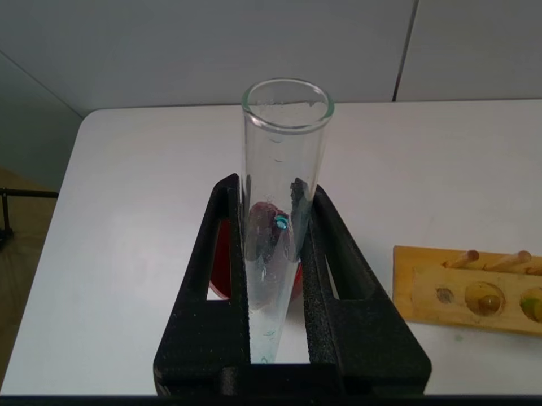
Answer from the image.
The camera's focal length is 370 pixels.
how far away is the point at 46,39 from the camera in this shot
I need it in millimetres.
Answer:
347
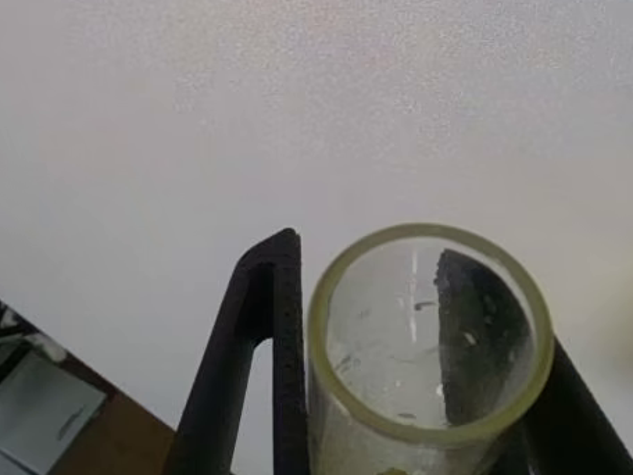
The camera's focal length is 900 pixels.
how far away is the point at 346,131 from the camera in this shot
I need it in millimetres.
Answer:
226
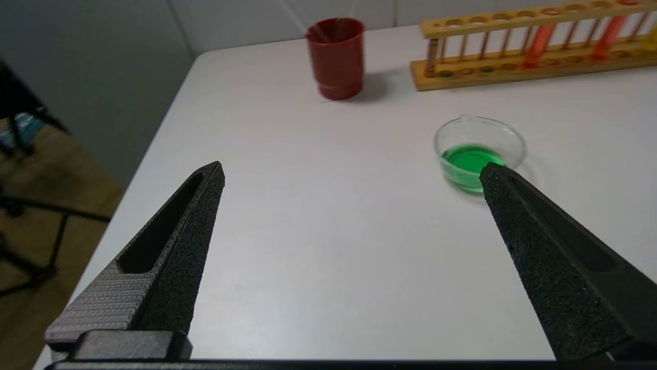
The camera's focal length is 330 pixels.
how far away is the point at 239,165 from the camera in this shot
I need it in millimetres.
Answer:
429
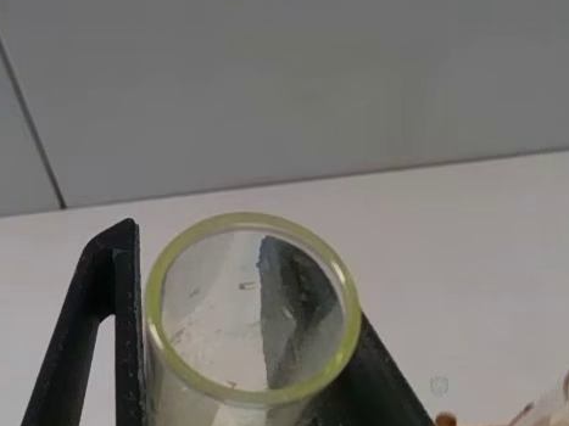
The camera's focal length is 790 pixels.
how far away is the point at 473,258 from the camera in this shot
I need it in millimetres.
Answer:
437
